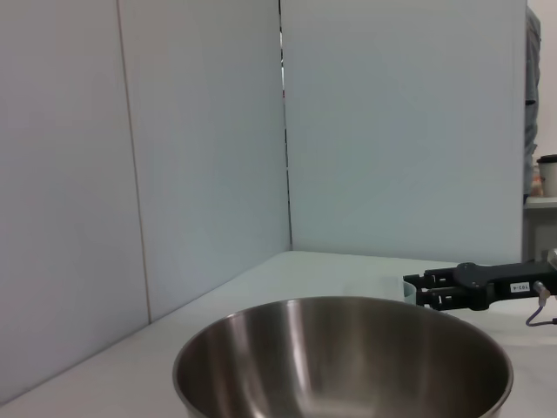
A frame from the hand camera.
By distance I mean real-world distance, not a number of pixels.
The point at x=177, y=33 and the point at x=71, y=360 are 41.8 centimeters apart.
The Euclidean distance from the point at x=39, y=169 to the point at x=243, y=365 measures 27.7 centimeters.
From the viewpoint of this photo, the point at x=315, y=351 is 44.9 centimeters away.
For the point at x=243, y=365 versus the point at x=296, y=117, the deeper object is the point at x=296, y=117.
